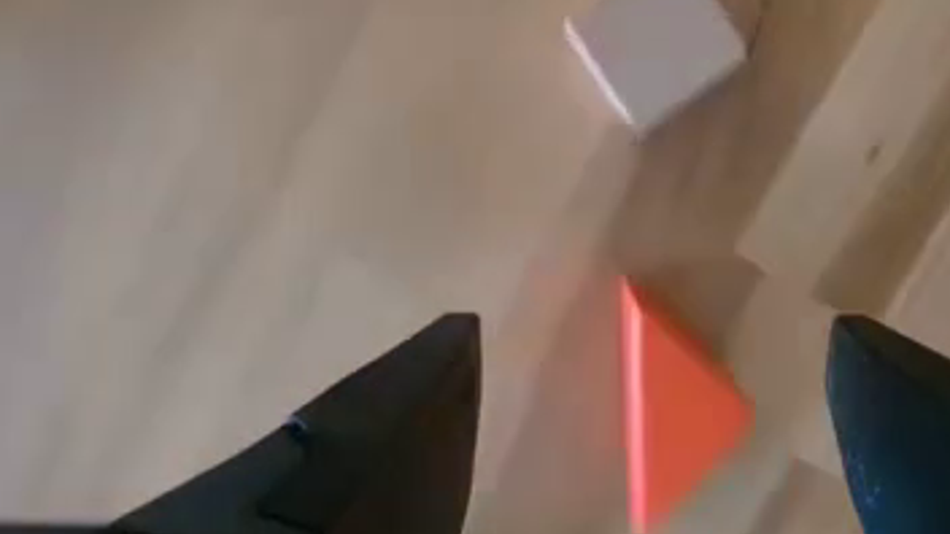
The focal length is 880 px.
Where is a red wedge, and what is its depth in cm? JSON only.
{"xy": [670, 408], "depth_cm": 20.8}
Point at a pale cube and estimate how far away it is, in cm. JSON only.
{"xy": [654, 49], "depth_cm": 18.6}
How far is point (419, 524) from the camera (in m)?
0.080
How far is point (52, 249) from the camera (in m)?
0.211
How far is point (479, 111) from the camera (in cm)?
21.2
